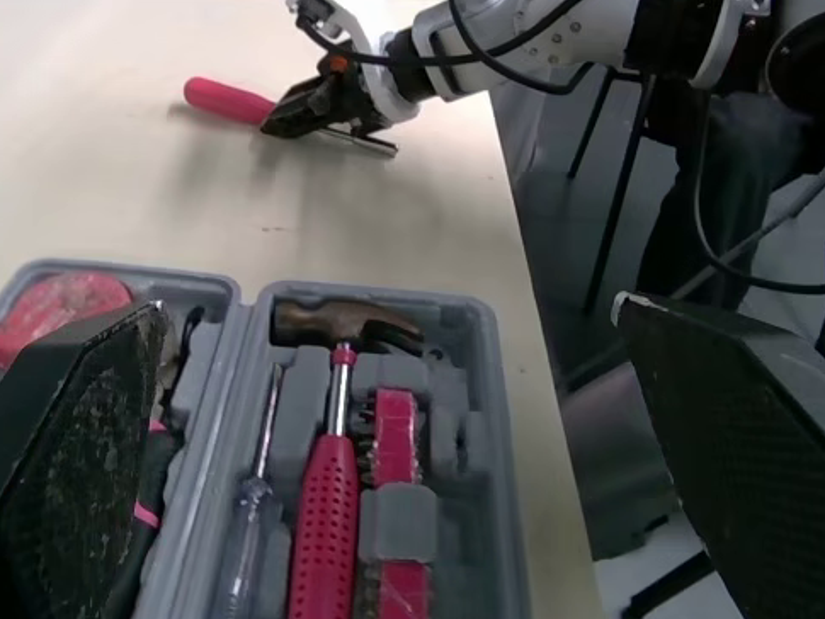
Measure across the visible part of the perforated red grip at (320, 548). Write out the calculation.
Physical span: about 2.1 cm
Endpoints: (296, 546), (355, 553)
Apparent span = sqrt((355 - 296)^2 + (553 - 546)^2) = 59 px
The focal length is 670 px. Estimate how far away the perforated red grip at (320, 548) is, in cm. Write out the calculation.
Depth = focal length * physical span / apparent span = 670 * 2.1 / 59 = 23.8 cm
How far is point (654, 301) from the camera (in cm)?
9.5
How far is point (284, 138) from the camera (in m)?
0.483
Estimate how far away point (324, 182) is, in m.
0.443
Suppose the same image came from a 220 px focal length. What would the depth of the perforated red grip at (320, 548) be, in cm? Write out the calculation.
Depth = focal length * physical span / apparent span = 220 * 2.1 / 59 = 7.8 cm
